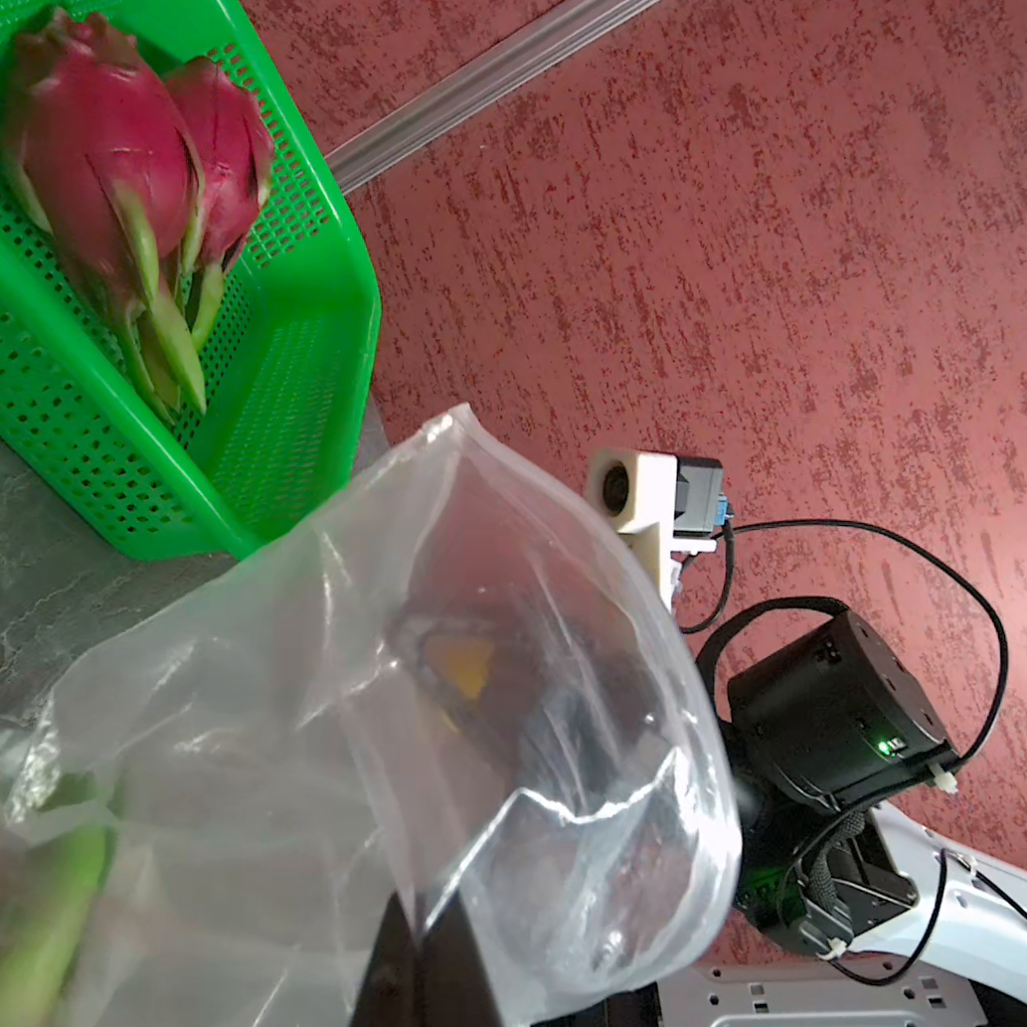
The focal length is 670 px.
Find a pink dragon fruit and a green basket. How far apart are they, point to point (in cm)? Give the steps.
Pink dragon fruit: at (97, 149), depth ≈ 31.7 cm
Green basket: at (204, 484), depth ≈ 27.8 cm
Gap across the image ≈ 16.5 cm
Depth gap = 31.7 − 27.8 = 3.9 cm
Distance = √(gap across the image² + depth gap²) = √(16.5² + 3.9²) = 17.0 cm
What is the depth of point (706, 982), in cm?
47.6
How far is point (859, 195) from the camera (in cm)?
64.4
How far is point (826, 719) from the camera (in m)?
0.27
